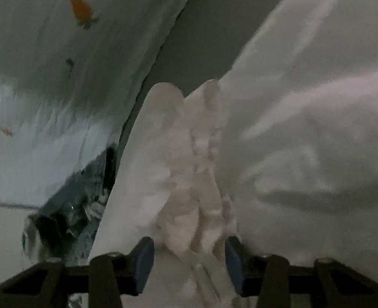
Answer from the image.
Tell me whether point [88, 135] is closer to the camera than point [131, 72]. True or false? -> false
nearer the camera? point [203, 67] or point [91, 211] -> point [203, 67]
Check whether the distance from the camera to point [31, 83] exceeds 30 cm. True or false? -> true
